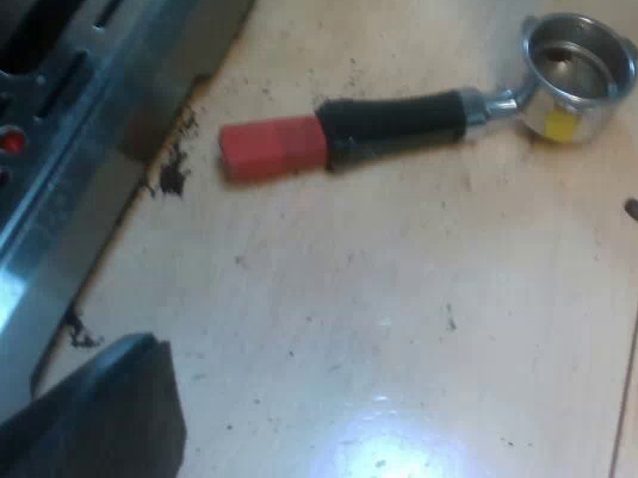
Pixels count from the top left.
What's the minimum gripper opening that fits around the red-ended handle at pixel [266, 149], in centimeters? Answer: 2.7cm
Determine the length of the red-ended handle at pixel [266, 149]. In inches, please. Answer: 1.9in
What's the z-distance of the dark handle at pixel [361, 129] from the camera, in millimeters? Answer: 339mm
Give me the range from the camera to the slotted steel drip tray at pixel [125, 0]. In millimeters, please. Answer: 318mm
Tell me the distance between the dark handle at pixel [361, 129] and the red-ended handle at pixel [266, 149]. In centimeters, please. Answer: 4.5cm
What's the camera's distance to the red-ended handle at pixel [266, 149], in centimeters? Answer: 33.0cm
